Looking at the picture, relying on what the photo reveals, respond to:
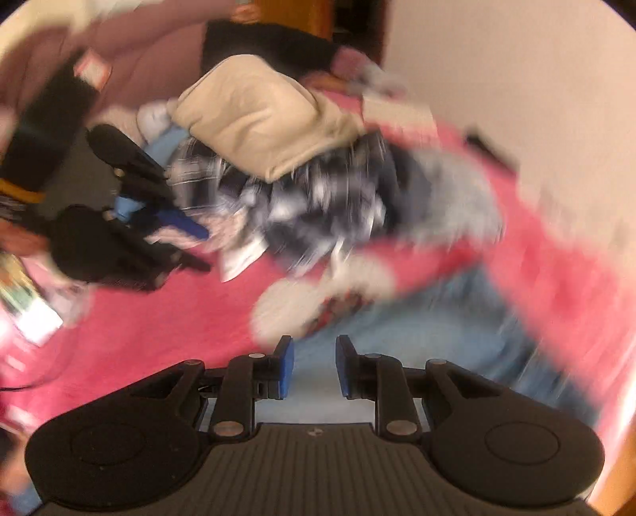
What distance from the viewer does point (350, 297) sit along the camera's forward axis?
375 millimetres

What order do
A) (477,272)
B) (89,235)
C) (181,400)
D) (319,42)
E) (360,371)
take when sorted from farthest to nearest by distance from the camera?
(319,42) → (477,272) → (89,235) → (360,371) → (181,400)

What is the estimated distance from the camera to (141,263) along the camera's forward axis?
17.9 centimetres

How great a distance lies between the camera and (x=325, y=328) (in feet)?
1.139

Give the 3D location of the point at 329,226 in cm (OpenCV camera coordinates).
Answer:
(1.6, -5.5, 35.1)

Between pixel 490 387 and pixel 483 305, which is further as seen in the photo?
pixel 483 305

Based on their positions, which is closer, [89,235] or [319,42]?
[89,235]

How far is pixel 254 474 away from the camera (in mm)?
44

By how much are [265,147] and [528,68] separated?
135.0cm

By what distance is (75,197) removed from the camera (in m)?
0.143

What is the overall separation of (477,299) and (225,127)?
0.392 meters

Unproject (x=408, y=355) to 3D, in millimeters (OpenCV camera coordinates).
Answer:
(108, 95, 325)

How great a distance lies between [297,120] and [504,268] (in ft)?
1.256

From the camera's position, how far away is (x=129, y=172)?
0.640 feet

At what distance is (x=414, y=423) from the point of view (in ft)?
0.191

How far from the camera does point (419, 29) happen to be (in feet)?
3.805

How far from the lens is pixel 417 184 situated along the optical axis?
1.184 feet

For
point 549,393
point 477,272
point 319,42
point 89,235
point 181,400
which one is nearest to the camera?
point 181,400

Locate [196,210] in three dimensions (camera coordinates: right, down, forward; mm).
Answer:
(-146, -76, 337)

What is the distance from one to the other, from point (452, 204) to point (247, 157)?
30.0 centimetres

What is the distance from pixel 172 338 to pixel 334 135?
326 millimetres

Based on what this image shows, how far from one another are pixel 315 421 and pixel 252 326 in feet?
0.443

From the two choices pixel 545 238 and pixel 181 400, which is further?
pixel 545 238
